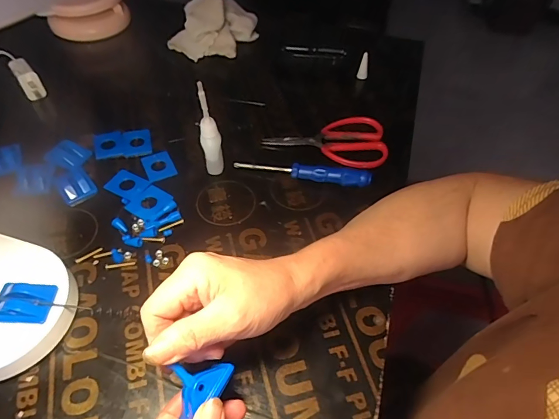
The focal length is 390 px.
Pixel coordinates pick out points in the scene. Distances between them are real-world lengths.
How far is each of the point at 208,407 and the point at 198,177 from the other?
10.64 inches

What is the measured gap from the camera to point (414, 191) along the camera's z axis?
36.4cm

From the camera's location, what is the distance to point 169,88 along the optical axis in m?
0.533

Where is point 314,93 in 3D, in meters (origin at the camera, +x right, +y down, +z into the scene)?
(0.049, -0.157, 0.541)

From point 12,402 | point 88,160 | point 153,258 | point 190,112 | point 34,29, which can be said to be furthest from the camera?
point 34,29

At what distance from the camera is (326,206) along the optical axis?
420mm

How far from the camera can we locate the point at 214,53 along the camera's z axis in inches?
23.39

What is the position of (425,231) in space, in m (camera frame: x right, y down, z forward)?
(0.127, 0.020, 0.336)

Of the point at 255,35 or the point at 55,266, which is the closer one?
the point at 55,266

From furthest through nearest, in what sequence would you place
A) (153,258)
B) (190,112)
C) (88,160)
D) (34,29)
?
1. (34,29)
2. (190,112)
3. (88,160)
4. (153,258)

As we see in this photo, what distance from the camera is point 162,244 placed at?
0.385m

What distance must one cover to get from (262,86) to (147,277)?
0.305m

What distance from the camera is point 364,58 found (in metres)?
0.542

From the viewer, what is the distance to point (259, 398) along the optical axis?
0.295m

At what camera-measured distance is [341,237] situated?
31.7cm

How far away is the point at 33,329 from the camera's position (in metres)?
0.300

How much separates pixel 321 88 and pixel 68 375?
1.472 feet

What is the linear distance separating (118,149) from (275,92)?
0.214 meters

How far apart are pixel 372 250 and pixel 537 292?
121 millimetres

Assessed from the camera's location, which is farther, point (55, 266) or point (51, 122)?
point (51, 122)

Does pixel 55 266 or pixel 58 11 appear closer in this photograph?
pixel 55 266

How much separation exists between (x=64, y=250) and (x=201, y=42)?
0.365 m

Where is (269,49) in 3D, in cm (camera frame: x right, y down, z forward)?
(-1.5, -24.9, 63.0)
